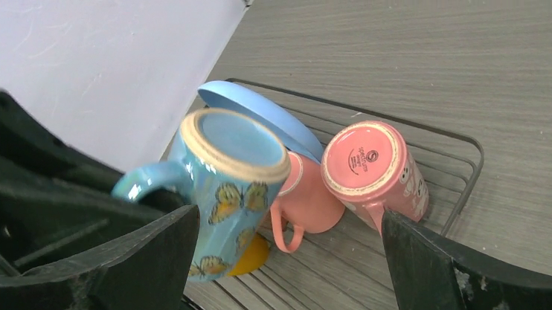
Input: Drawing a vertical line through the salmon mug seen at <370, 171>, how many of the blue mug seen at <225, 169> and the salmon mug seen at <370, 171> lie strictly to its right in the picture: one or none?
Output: None.
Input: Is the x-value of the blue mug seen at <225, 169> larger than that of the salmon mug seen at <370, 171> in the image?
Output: No.
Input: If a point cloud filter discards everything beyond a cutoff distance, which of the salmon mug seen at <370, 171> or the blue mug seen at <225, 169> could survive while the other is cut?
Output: The blue mug.
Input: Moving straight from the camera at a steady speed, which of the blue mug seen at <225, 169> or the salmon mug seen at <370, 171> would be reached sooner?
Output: The blue mug.
